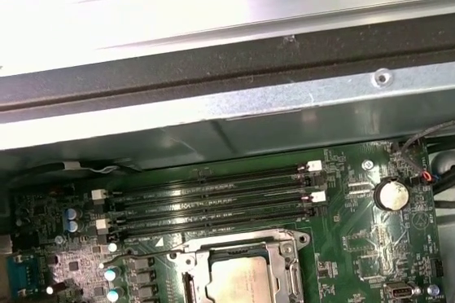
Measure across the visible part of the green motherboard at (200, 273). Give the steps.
Actual size ≈ 30.5 cm
Opposite edges: (11, 287), (439, 256)
Apparent size = √((439 - 11)² + (287 - 256)²) = 429 px
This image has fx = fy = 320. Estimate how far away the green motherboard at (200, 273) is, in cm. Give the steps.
Depth = focal length × actual size / apparent size = 320 × 30.5 / 429 = 22.8 cm
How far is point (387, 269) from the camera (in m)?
0.23
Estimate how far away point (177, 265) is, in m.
0.23
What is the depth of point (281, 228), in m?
0.23
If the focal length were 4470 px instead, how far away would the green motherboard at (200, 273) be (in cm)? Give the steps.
Depth = focal length × actual size / apparent size = 4470 × 30.5 / 429 = 317.8 cm
